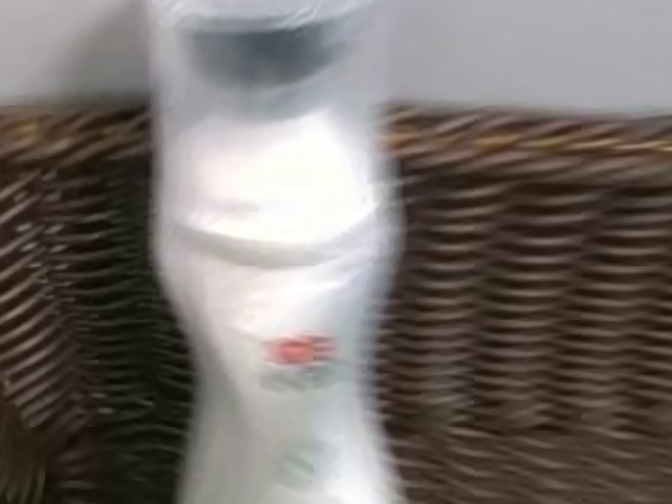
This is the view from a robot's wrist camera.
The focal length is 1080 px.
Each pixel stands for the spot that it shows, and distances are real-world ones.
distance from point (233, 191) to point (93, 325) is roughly 9.6 centimeters
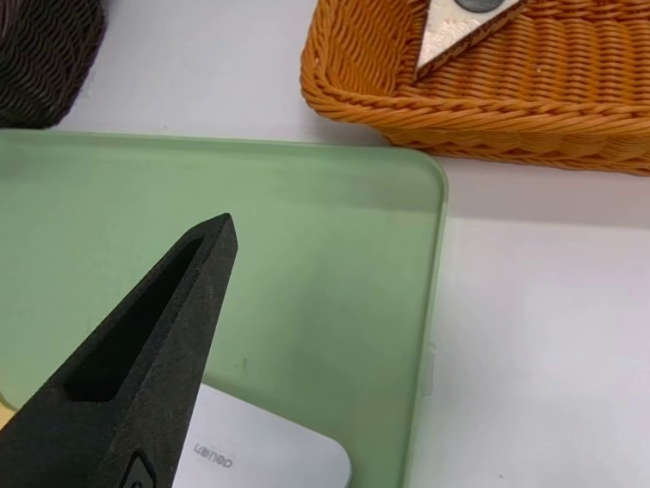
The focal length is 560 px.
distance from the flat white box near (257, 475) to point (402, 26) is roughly 32.3 centimeters
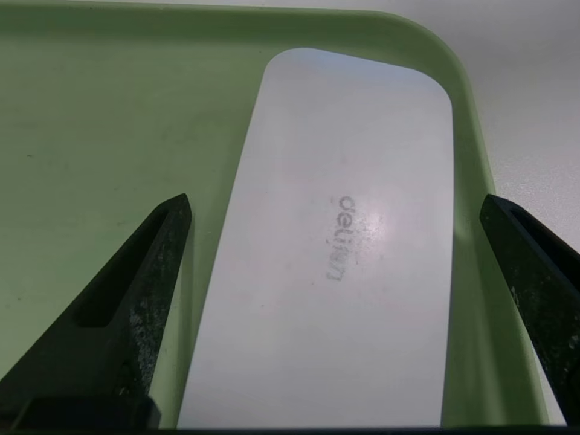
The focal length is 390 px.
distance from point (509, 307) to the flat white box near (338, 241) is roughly 6.5 centimeters
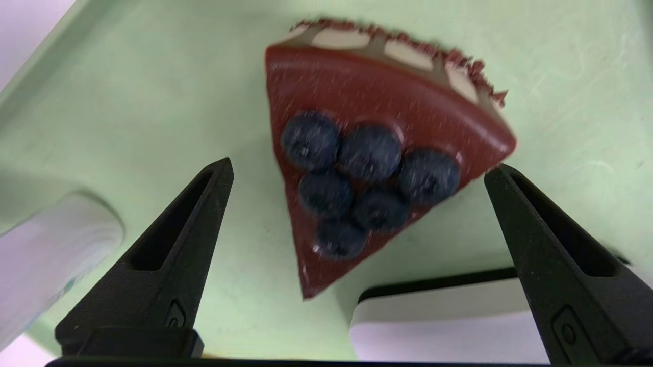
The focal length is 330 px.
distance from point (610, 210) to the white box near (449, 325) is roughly 8.0 centimeters
